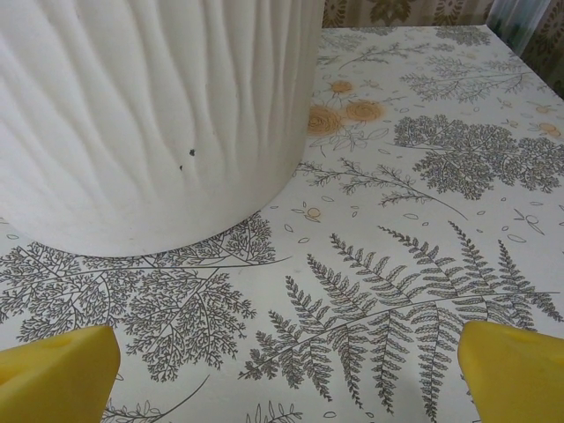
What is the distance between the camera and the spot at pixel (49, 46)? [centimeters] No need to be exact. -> 9 centimeters, roughly.
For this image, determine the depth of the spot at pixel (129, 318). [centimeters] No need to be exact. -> Close to 17 centimeters.
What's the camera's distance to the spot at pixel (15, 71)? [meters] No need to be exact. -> It's roughly 0.10 meters from the lens.
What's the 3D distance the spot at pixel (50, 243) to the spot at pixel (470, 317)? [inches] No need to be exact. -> About 9 inches apart.
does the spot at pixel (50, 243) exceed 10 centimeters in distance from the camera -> yes
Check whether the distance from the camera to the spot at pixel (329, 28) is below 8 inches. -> no
